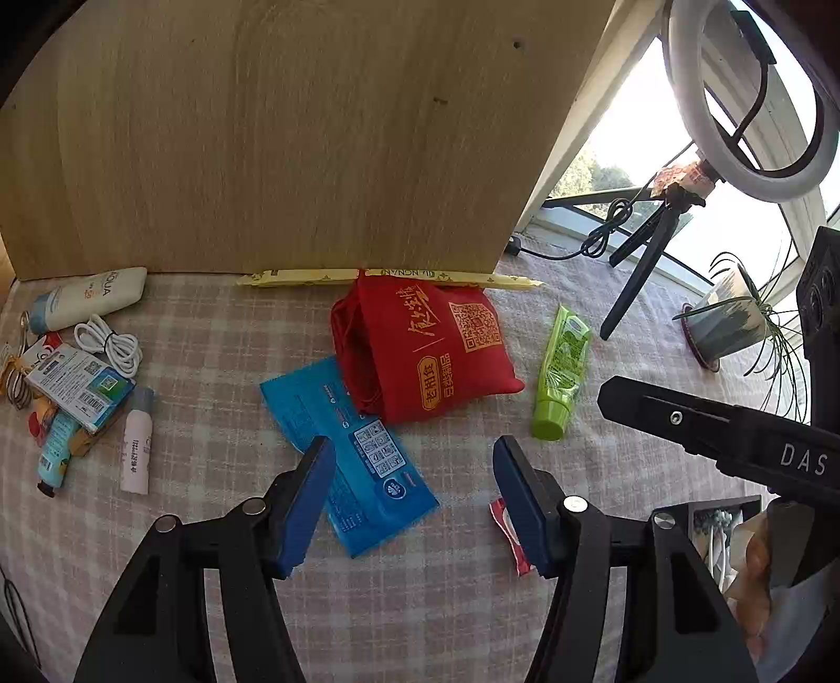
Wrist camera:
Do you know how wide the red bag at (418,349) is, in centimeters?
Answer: About 11.1 cm.
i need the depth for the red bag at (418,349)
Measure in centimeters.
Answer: I'd estimate 19.4 cm.
